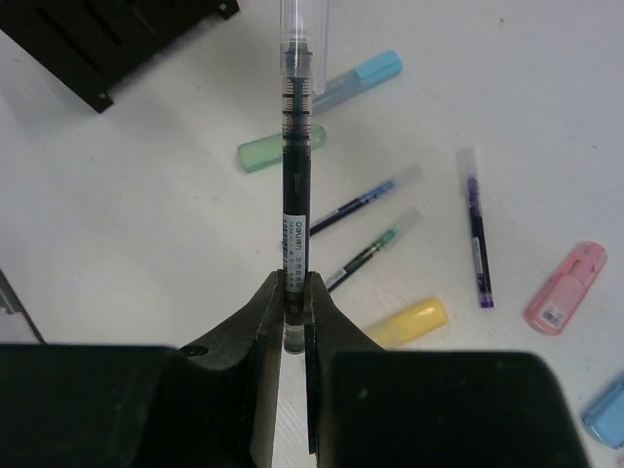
Question: I'd like the distance from the camera to the dark pen at pixel [296, 165]. Round it.
Answer: 13cm

Question: The spot at [395, 448] from the spot at [510, 203], distance? Round it.
Answer: 35cm

Question: So how far is the dark pen at pixel [296, 165] from the spot at [331, 251]? Round it.
Answer: 22cm

Question: In this picture, how far from the camera is the spot at [501, 96]? Round it.
Answer: 35cm

